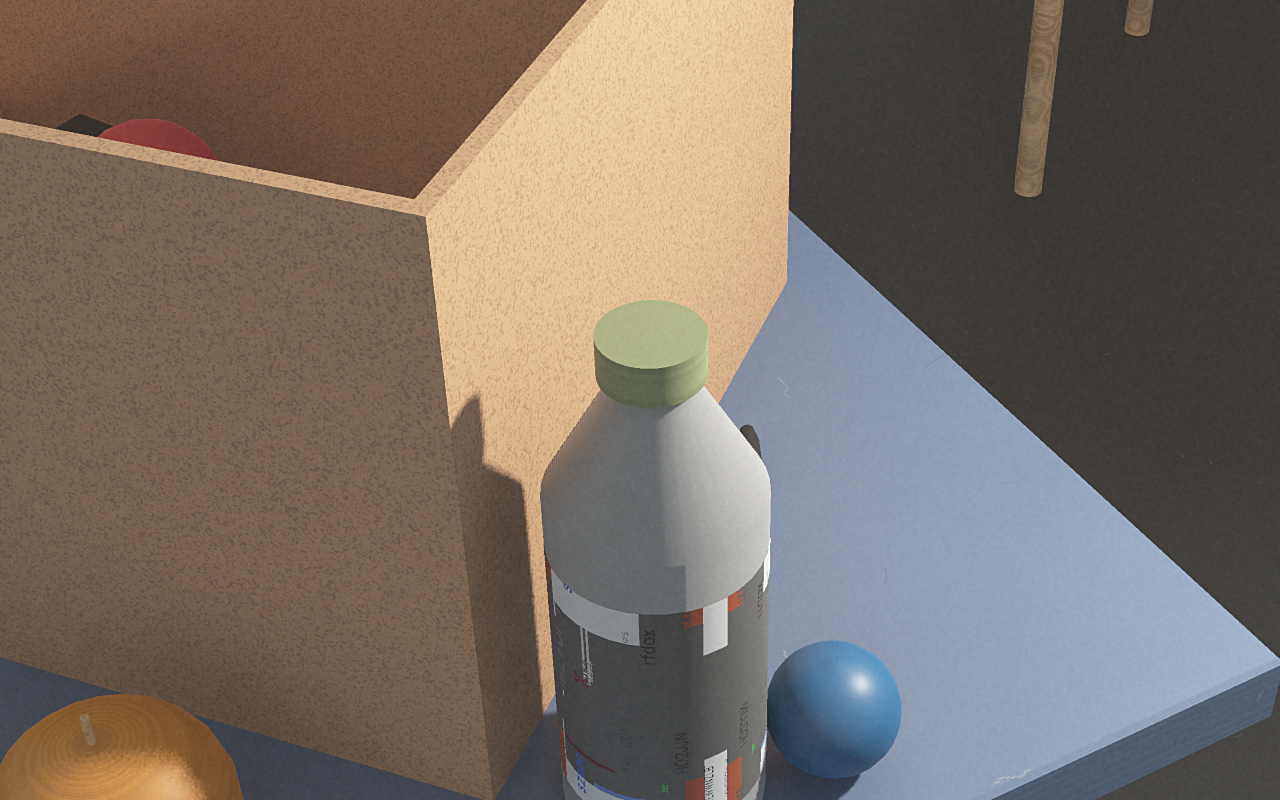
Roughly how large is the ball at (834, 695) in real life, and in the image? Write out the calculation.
Actual size: about 4.2 cm
Opposite edges: (834, 640), (834, 777)
Apparent size = 777 - 640 = 137 px
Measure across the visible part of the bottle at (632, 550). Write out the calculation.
Actual size: about 6.2 cm
Opposite edges: (544, 550), (769, 550)
Apparent size = 769 - 544 = 225 px
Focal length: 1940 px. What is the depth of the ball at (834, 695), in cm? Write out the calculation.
Distance = focal length * actual size / apparent size = 1940 * 4.2 / 137 = 59.5 cm
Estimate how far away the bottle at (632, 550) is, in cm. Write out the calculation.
Distance = focal length * actual size / apparent size = 1940 * 6.2 / 225 = 53.5 cm
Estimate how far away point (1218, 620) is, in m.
0.664
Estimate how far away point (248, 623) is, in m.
0.601
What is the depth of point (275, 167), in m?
0.888
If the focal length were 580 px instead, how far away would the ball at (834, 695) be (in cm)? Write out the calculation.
Distance = focal length * actual size / apparent size = 580 * 4.2 / 137 = 17.8 cm
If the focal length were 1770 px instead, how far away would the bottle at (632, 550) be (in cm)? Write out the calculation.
Distance = focal length * actual size / apparent size = 1770 * 6.2 / 225 = 48.8 cm
